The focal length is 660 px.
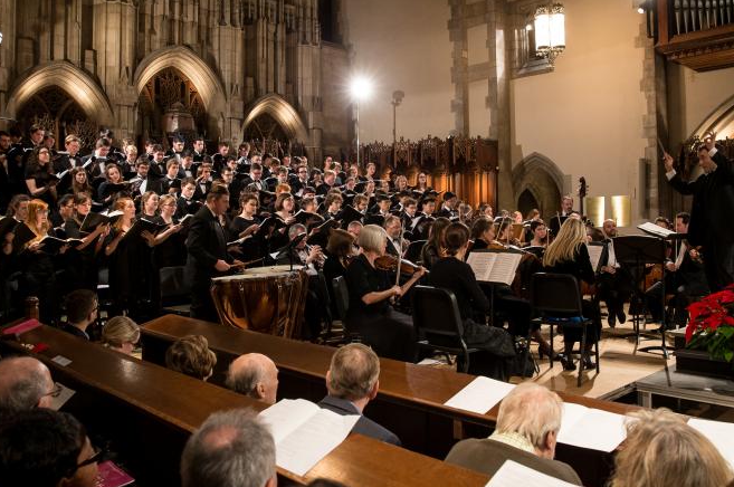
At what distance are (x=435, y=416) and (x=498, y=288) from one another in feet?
10.7

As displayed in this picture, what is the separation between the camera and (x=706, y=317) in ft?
13.2

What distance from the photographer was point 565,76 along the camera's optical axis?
1446 centimetres

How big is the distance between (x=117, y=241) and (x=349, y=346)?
5052 millimetres

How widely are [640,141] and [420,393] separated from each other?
469 inches

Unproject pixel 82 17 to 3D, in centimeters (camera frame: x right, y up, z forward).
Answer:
(-592, 470, 1356)

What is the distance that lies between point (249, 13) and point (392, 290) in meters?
13.5

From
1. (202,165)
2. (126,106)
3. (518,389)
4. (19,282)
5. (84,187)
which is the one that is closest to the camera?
(518,389)

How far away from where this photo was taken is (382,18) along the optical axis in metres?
17.7

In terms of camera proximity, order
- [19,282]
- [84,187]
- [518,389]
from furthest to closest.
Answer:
[84,187] > [19,282] > [518,389]

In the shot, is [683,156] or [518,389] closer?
[518,389]

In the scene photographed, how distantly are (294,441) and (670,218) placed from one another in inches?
484

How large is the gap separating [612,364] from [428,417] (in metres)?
3.76

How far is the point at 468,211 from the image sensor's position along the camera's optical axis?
1120 cm

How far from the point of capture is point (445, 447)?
9.88 feet

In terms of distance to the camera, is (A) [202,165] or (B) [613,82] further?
(B) [613,82]

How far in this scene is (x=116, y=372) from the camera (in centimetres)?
293

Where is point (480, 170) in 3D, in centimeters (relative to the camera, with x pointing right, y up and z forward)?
(260, 167, 1524)

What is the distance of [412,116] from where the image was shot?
55.5ft

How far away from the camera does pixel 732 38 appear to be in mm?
10807

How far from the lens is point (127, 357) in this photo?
10.7ft

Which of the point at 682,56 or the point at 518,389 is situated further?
the point at 682,56

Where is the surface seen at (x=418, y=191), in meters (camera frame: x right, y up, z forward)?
(0.97, 0.98, 12.59)
